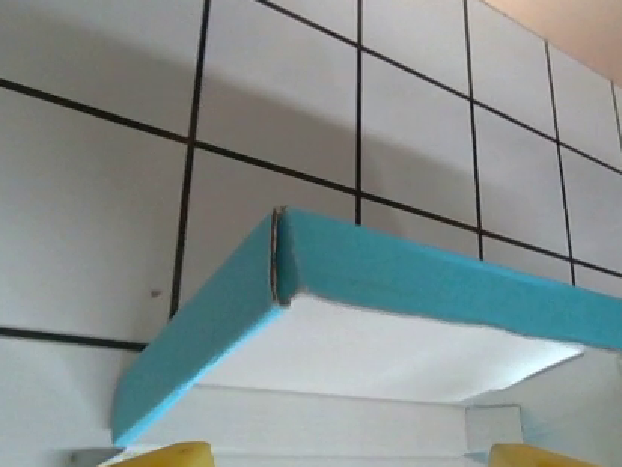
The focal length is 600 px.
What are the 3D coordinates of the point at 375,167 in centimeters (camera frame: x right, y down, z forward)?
(3.9, -3.9, 35.3)

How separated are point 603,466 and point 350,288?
0.205 meters

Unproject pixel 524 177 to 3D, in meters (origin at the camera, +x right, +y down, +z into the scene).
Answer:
(0.158, -0.042, 0.434)

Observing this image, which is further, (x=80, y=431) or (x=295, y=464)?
(x=295, y=464)

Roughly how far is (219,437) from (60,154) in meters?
0.138

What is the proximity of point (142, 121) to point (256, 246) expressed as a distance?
145 millimetres

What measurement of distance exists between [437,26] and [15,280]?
0.326 m

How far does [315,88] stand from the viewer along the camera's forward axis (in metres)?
0.344

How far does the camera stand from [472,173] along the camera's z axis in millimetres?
401

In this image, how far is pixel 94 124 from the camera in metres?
0.267

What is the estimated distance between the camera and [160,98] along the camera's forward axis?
0.288 metres

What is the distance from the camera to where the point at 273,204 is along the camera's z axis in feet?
1.004

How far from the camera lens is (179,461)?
82 mm

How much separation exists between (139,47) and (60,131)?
0.199ft

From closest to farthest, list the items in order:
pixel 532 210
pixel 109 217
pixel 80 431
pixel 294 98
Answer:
1. pixel 80 431
2. pixel 109 217
3. pixel 294 98
4. pixel 532 210

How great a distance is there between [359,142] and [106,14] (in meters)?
0.149

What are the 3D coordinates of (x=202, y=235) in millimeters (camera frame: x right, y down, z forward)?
(-50, 1, 280)

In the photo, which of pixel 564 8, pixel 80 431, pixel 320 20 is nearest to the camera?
pixel 80 431

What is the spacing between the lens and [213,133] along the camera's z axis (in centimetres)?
29.8

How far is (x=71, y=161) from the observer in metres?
0.257

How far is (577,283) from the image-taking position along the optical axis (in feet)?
1.422

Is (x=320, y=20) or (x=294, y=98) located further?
(x=320, y=20)

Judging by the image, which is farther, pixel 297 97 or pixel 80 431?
pixel 297 97
